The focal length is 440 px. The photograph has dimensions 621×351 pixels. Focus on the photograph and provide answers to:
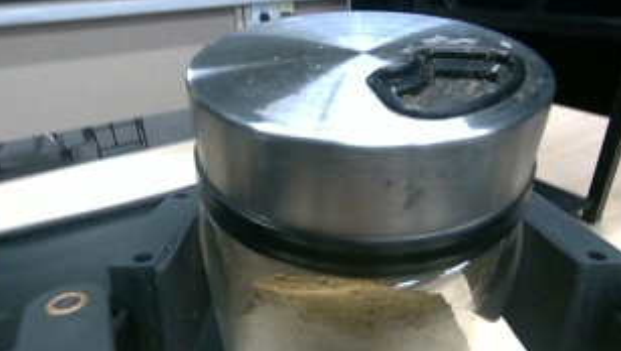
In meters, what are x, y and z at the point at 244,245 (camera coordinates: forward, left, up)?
(0.059, 0.009, -0.009)

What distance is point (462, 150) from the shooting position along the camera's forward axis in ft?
0.157

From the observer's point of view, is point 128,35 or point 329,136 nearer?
point 329,136

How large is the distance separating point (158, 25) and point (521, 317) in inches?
56.95

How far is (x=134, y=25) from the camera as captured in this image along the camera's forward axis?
1312mm

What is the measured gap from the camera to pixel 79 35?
1.255 m

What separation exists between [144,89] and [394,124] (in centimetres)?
148.1

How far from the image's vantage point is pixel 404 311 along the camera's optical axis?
59 mm

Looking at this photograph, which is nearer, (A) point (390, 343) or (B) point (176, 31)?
(A) point (390, 343)

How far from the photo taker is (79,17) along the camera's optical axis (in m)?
1.228

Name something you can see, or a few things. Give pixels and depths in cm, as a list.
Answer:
- jar (361,228): 5.1 cm

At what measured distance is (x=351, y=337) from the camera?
2.39 inches

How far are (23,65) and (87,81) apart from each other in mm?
166

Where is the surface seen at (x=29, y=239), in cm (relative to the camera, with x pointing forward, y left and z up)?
(25.2, 16.3, -3.7)

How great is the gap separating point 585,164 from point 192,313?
1.174 ft

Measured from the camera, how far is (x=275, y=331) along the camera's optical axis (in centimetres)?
6.5

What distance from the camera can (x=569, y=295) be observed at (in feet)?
0.224

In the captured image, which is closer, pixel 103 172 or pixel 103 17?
pixel 103 172
